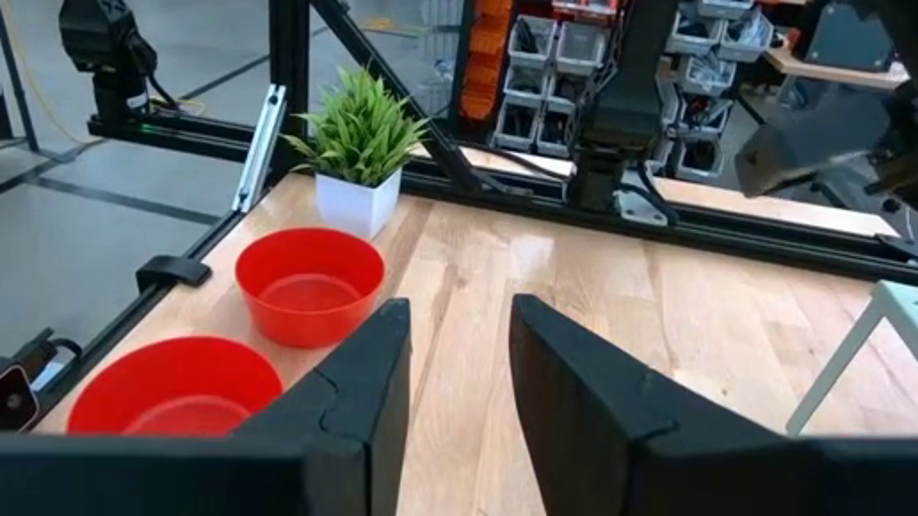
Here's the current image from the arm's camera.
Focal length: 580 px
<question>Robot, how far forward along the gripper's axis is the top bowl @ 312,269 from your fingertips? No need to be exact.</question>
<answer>About 38 cm, forward only.</answer>
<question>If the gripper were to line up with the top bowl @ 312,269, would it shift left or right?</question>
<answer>Left, judging by the image.</answer>
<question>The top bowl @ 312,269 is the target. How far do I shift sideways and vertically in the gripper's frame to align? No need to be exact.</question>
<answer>Go 9 cm left and 17 cm down.</answer>
